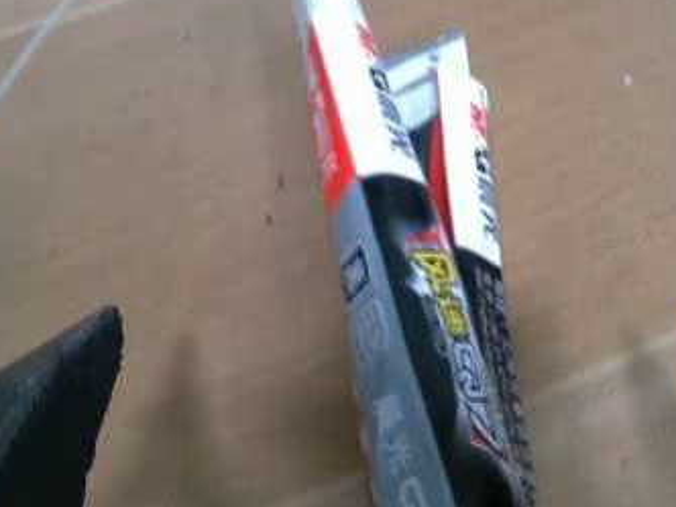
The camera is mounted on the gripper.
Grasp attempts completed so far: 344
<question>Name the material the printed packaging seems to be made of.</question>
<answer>Thin printed cardboard</answer>
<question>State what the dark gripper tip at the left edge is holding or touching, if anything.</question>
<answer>Nothing visible</answer>
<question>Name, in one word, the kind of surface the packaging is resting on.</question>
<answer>Tiles</answer>
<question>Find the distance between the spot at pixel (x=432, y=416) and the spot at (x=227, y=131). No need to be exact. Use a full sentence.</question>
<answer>The estimated distance from the spot at (x=227, y=131) to the spot at pixel (x=432, y=416) is 11 cm.</answer>
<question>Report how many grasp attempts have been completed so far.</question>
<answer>So far, 344 grasp attempts have been completed.</answer>
